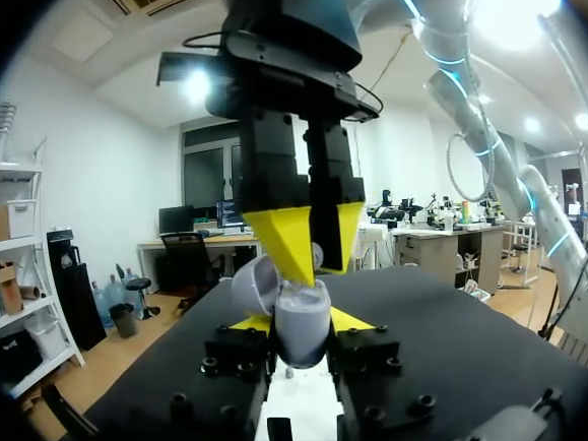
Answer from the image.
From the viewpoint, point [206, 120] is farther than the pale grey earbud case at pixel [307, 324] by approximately 284 cm.
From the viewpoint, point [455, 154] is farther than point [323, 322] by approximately 234 cm.
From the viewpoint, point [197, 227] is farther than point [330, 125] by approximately 276 cm.
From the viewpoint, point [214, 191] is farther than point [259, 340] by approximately 305 cm.
